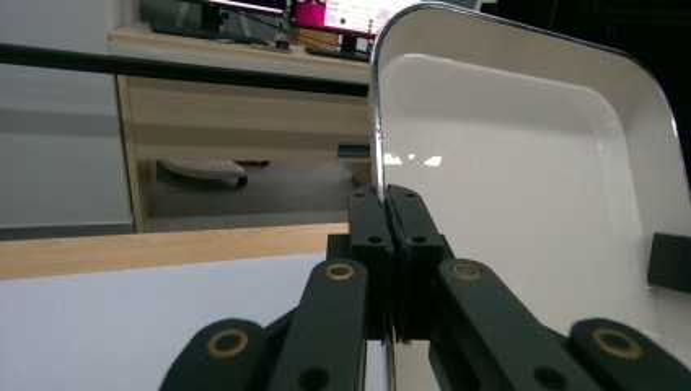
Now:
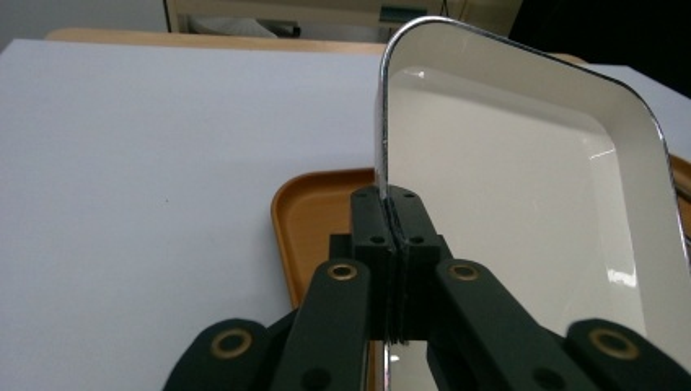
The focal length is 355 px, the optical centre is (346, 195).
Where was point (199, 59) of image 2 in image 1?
[49, 293]
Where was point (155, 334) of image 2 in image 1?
out of view
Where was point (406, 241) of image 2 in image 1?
on the gripper
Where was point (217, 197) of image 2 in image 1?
out of view
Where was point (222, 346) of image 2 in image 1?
on the gripper
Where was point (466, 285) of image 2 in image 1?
on the gripper
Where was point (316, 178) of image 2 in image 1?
out of view
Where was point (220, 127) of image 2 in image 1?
out of view
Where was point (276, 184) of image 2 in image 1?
out of view
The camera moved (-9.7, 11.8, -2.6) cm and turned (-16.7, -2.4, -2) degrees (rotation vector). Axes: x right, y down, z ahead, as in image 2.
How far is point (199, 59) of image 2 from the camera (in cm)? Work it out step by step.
In image 1: (49, 293)
Lens distortion: small
With the camera's turn undone = (49, 293) rotated by (16.7, 2.4, 2) degrees = (81, 176)
Shift in x = 81 − 199 = -118 px
Pixels from centre = 81 − 346 = -265 px
Depth = (focal length × move right − pixels from centre × move ahead) ÷ shift = (355 × (-9.7) − (-265) × (-2.6)) ÷ (-118) = (-3443.5 − 689) ÷ (-118) = -4132.5 ÷ (-118) = 35.0 cm
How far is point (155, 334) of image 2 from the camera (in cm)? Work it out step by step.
In image 1: out of view, so can't triangulate
Depth by eye ≈ 15.0 cm
